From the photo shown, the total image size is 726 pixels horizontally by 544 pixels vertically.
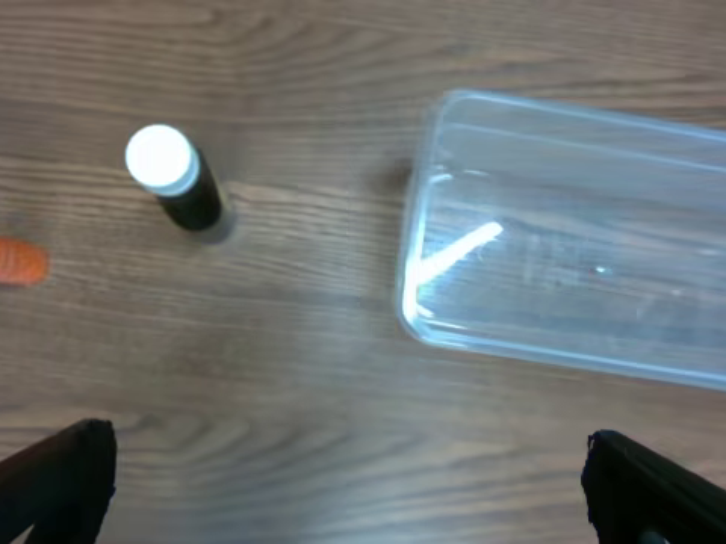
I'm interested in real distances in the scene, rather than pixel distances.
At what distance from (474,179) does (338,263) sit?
114 mm

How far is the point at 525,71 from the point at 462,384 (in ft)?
0.757

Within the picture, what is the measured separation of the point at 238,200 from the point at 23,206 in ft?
0.465

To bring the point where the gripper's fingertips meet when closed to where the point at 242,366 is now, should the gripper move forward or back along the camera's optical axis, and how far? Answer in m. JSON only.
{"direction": "forward", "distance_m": 0.229}

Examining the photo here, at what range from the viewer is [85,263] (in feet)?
1.047

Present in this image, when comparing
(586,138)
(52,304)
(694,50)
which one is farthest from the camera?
(694,50)

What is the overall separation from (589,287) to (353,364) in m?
0.176

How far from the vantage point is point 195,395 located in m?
0.320

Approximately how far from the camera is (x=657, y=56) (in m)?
0.373

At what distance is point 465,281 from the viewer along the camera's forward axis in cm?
34.4

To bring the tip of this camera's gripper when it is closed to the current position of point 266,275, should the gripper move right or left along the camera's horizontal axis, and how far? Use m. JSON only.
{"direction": "left", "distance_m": 0.061}

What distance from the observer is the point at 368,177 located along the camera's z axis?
1.125ft

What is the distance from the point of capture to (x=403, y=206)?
344 mm

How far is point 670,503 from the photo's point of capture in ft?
0.235

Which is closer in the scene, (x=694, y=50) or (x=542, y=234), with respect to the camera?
(x=542, y=234)

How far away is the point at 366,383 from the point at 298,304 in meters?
0.070

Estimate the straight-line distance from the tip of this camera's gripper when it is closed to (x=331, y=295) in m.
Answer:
0.240

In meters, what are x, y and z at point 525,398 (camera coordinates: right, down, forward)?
(0.112, 0.087, 0.342)

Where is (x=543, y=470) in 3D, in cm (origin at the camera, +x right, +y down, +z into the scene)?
(12.4, 13.7, 33.9)

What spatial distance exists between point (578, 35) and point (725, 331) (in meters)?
0.242

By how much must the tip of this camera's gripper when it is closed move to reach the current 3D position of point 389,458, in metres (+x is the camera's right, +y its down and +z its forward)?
(0.021, 0.091, 0.234)

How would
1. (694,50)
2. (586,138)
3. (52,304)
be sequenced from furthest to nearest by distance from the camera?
(694,50) → (52,304) → (586,138)

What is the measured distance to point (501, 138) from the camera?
296 millimetres

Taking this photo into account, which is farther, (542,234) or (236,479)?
(542,234)

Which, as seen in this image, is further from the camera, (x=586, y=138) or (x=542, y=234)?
(x=542, y=234)

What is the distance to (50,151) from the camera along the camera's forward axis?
1.059 ft

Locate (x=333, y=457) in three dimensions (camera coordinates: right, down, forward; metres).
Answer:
(-0.020, 0.123, 0.326)
